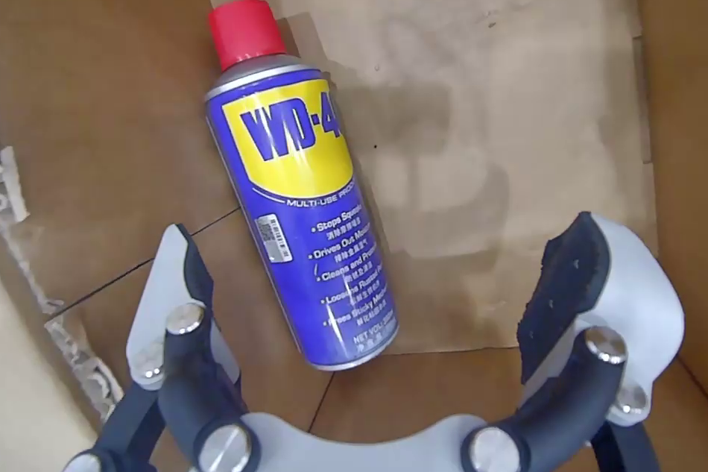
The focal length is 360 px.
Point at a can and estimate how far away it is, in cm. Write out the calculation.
Location: (303, 189)
Edges: (229, 2), (368, 361)
Size in pixels = √((368 - 229)² + (361 - 2)²) = 385 px
Actual size ≈ 19.8 cm
Depth = focal length × actual size / size in pixels = 360 × 19.8 / 385 = 18.5 cm
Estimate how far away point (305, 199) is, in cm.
17.0
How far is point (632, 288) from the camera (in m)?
0.075
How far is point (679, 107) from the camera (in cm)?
14.8
